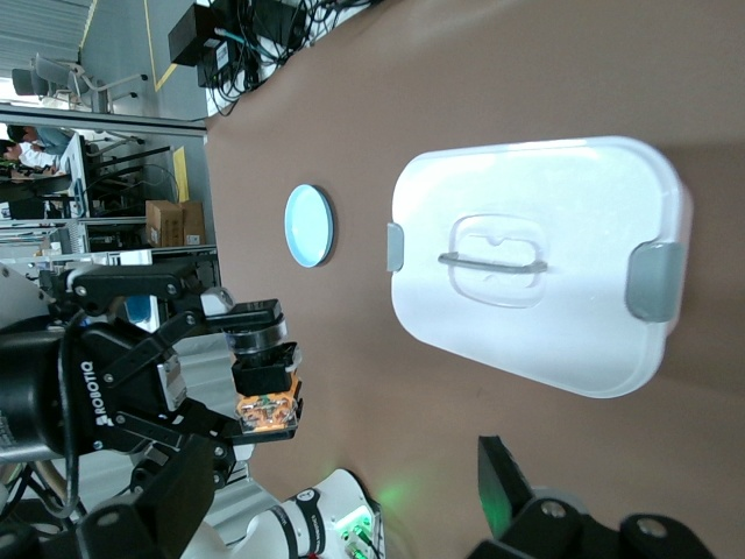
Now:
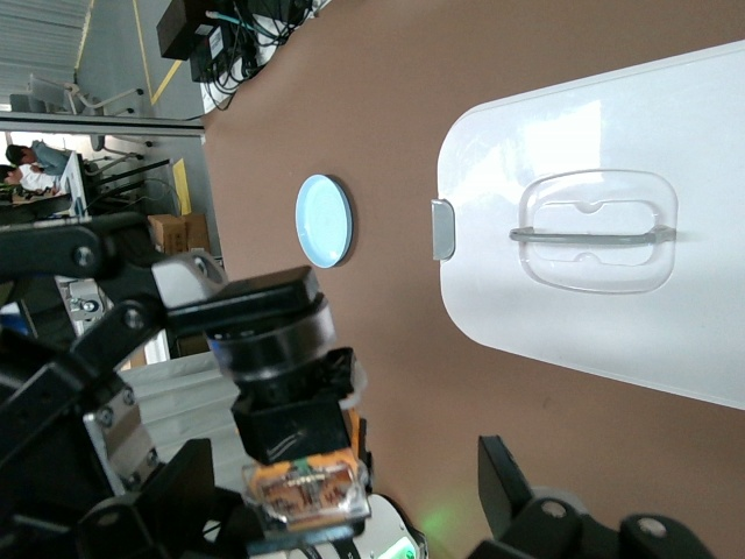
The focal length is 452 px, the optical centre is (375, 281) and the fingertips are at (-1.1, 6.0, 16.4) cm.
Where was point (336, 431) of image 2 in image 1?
[282, 382]
